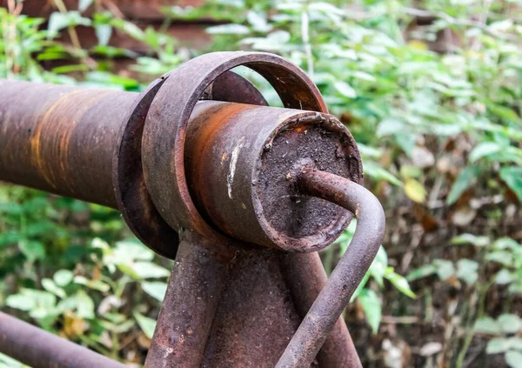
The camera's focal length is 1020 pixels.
The distance between the camera and the spot at (229, 119) comes out to 0.769 meters.
The distance between the camera and the spot at (303, 191) comes out to 0.763 meters.
The distance between the camera and the green leaf near (371, 308) comes out to 1.246 meters.
The distance between the camera and the rusty metal cylinder near (266, 172) comes out to 0.741 meters.
The distance between the camera and the spot at (90, 191) comes out to 0.888 meters.
The distance between the camera and the metal loop near (180, 112) comes out to 0.760 meters.
